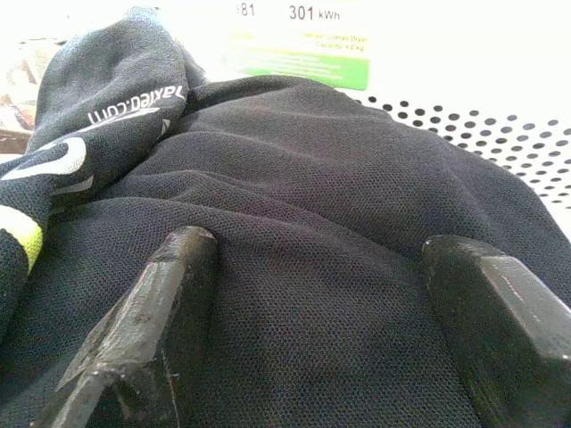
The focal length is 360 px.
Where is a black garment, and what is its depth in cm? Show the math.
Pixel: (322, 195)
Edges: (35, 218), (552, 220)
Apparent size = sqrt((552 - 35)^2 + (220 - 218)^2) = 517 px
Actual size ≈ 14.4 cm
Distance = focal length * actual size / apparent size = 360 * 14.4 / 517 = 10.0 cm
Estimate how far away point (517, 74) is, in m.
0.130
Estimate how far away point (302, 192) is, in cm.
11.1
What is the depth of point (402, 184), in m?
0.107
